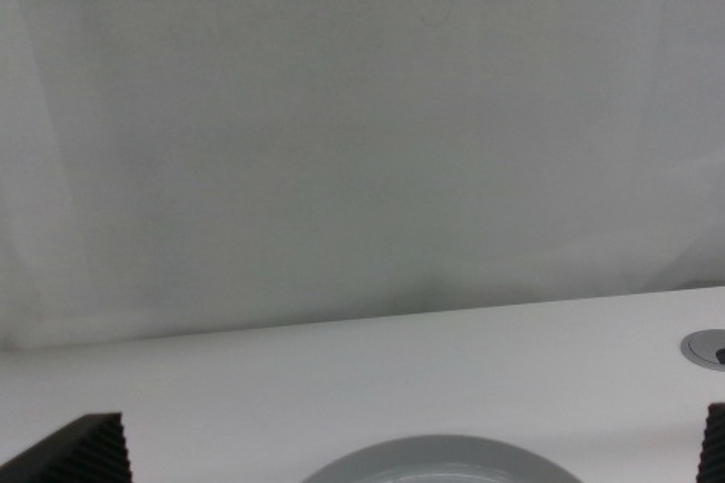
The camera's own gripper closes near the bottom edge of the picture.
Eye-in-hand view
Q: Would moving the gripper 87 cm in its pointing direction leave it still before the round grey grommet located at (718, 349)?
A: No
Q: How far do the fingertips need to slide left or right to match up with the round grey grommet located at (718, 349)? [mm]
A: right by 230
